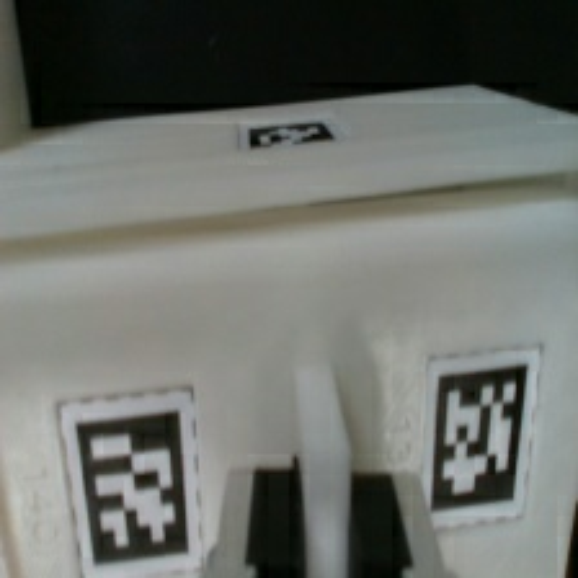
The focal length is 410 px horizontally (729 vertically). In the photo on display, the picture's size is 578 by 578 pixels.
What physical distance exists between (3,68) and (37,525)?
72mm

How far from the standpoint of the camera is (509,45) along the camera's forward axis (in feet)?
0.436

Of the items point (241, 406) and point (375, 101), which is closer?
point (241, 406)

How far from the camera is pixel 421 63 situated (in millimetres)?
130

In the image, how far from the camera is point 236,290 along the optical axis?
0.069 meters

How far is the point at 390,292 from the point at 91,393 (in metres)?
0.053

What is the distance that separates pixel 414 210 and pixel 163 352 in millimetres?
47

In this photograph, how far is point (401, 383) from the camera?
76 mm

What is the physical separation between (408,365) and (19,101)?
0.112m

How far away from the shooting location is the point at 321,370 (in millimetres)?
73

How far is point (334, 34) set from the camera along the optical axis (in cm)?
12.6

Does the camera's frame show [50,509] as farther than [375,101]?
No

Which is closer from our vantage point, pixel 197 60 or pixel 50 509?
pixel 50 509

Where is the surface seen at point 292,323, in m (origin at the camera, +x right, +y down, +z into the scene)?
(0.000, 0.004, 0.071)

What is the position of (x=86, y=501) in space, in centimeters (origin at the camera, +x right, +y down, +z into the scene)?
(-3.8, 2.2, 7.5)

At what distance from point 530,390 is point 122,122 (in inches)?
4.47

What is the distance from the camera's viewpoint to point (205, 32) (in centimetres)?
12.1

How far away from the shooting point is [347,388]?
0.075 metres

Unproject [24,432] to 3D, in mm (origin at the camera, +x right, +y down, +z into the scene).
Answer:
(-47, 15, 71)

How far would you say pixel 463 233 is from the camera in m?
0.079
